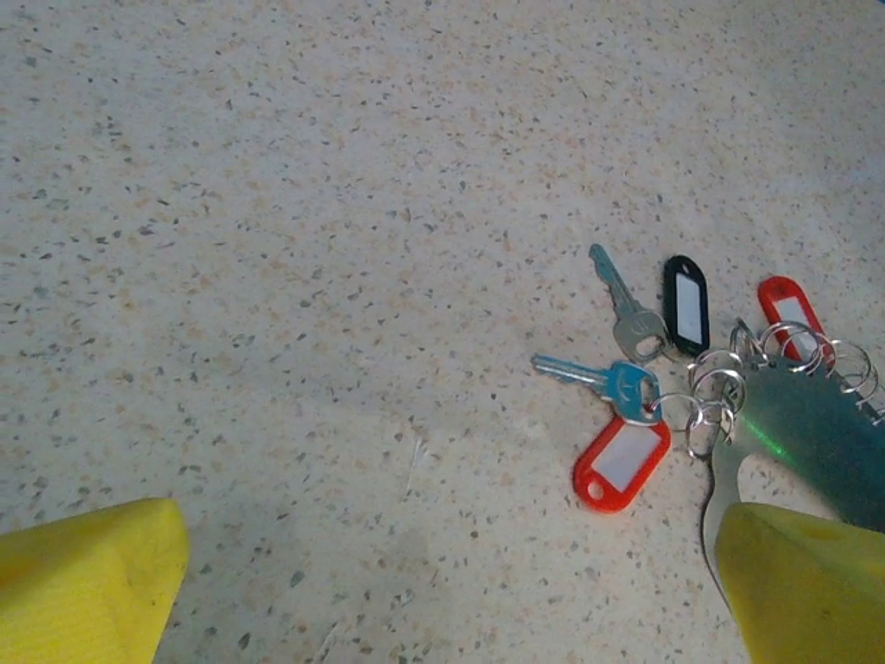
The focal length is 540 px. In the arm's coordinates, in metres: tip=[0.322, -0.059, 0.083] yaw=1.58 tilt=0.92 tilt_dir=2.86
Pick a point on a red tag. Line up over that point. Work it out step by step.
Red tag: pixel (625, 453)
Going straight down, the gripper lands at: (361, 539)
Gap right in the image: about 0.095 m
Gap up in the image: about 0.031 m
Image right, in the arm's axes = (cos(yaw), sin(yaw)) = (cos(1.58), sin(1.58)) = (-0.009, 1.000)
Image up, in the arm's axes = (-sin(yaw), cos(yaw)) = (-1.000, -0.009)
Move = gap right * image right + gap up * image up = 0.095 * (-0.009, 1.000) + 0.031 * (-1.000, -0.009) = (-0.032, 0.095) m
New position = tip + move = (0.322, -0.059) + (-0.032, 0.095) = (0.290, 0.036) m
Length of the move = sqrt((-0.032)^2 + 0.095^2) = 0.100 m
Lined up before moving (within 0.02 m)? 0.100 >= 0.02, so no
